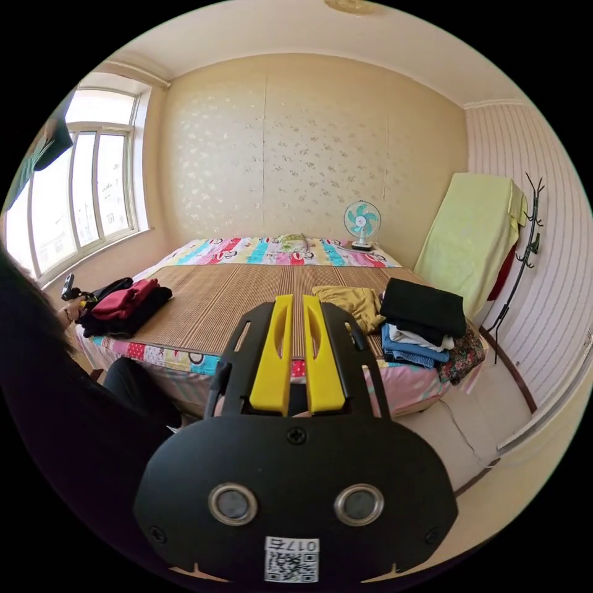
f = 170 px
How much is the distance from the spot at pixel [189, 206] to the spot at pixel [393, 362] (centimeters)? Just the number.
248.4

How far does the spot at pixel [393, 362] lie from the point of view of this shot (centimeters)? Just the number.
52.8

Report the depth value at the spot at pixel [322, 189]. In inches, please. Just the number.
63.3

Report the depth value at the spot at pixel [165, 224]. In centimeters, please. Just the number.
177.6

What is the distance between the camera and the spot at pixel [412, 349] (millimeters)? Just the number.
499

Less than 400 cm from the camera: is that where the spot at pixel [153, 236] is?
Yes.

